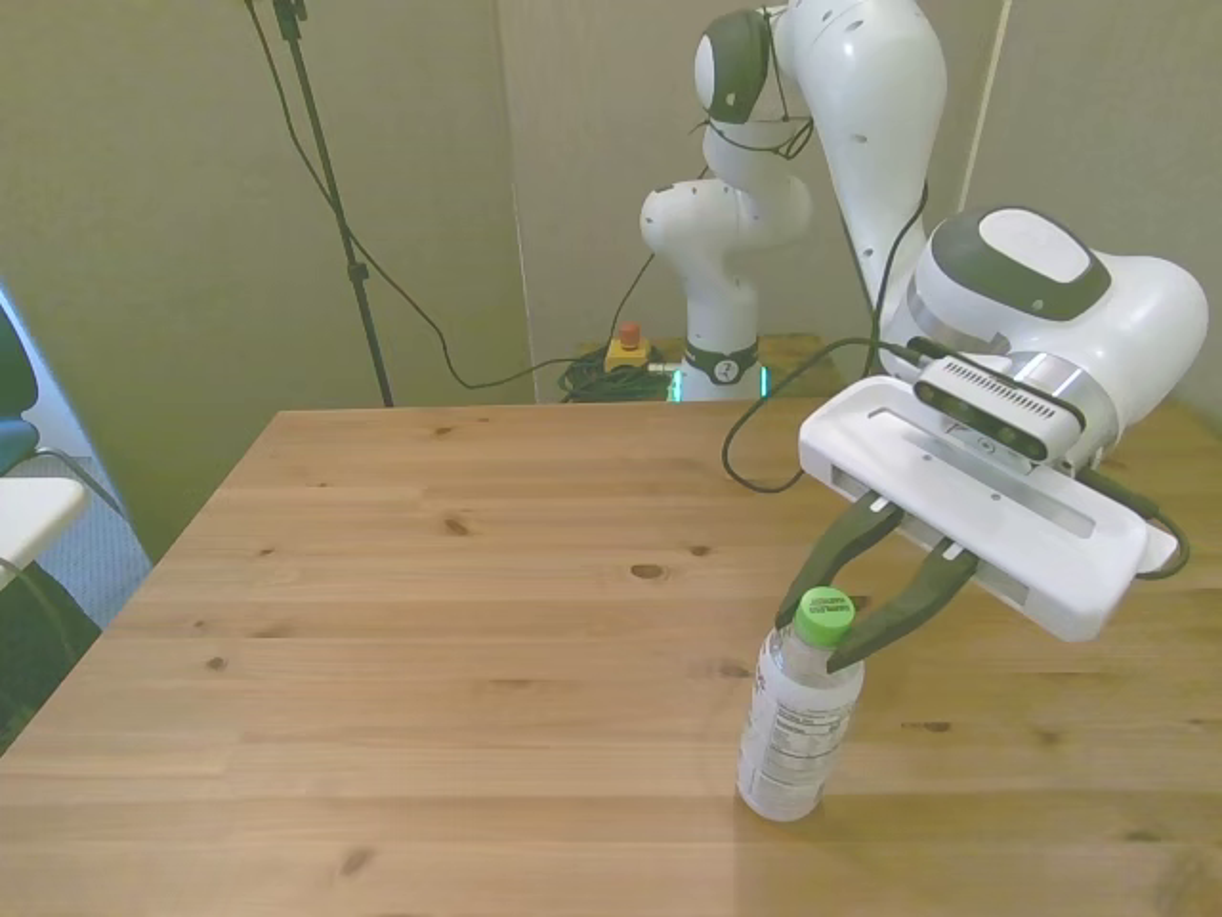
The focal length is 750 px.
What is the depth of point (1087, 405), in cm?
42.7
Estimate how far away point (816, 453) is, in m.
0.48
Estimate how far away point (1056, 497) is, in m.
0.41
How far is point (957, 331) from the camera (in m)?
0.50
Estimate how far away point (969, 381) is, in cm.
45.5
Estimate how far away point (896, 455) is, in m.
0.46
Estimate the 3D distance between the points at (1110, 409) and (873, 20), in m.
0.37
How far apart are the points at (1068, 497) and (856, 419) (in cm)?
12.6
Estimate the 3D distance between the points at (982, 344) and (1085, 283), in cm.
6.6
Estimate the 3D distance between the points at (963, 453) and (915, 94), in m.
0.32
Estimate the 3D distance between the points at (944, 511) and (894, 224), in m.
0.32
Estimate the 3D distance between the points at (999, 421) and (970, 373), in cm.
3.7
